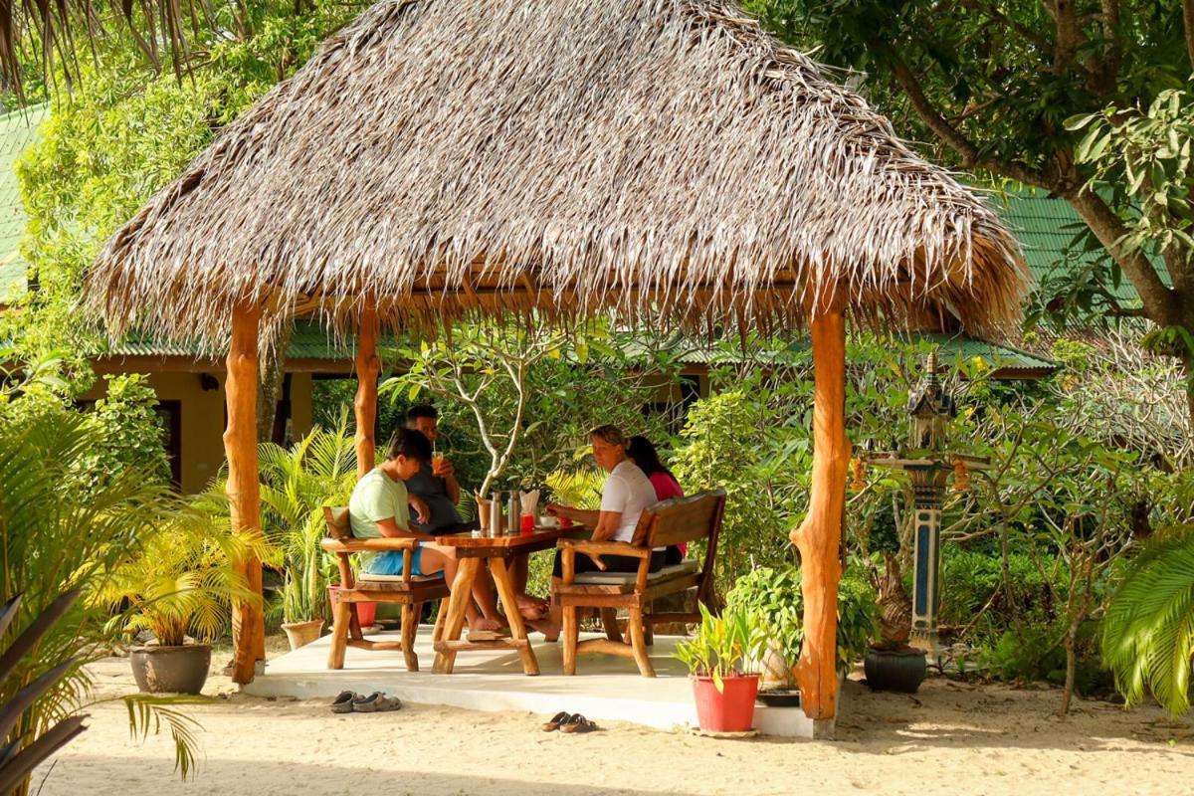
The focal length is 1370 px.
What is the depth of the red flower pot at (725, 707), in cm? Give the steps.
Opposite edges: (693, 700), (756, 700)
Actual span ~ 30.6 cm
Span in the image = 756 - 693 = 63 px
Distance = focal length * actual span / span in the image = 1370 * 30.6 / 63 = 665.4 cm
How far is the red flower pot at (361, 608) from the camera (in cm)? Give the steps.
Opposite edges: (327, 595), (376, 612)
Actual span ~ 36.4 cm
Span in the image = sqrt((376 - 327)**2 + (612 - 595)**2) = 52 px
Distance = focal length * actual span / span in the image = 1370 * 36.4 / 52 = 959.0 cm
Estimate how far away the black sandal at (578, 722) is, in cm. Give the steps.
Opposite edges: (559, 728), (598, 728)
Actual span ~ 19.6 cm
Span in the image = 598 - 559 = 39 px
Distance = focal length * actual span / span in the image = 1370 * 19.6 / 39 = 688.5 cm
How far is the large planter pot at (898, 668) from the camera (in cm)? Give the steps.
Opposite edges: (863, 670), (926, 670)
Actual span ~ 36.8 cm
Span in the image = 926 - 863 = 63 px
Distance = focal length * actual span / span in the image = 1370 * 36.8 / 63 = 800.3 cm
